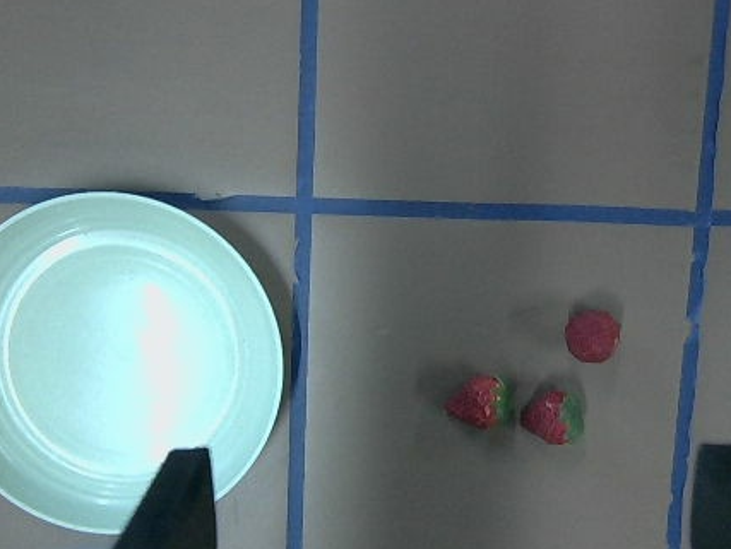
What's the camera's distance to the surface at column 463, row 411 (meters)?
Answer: About 0.463 m
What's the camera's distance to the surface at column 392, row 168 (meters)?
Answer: About 0.464 m
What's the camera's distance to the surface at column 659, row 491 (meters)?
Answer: About 0.491 m
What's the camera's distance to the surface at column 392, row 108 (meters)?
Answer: About 0.459 m
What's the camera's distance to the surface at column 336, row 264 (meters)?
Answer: About 0.473 m
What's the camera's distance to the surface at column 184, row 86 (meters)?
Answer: About 0.460 m
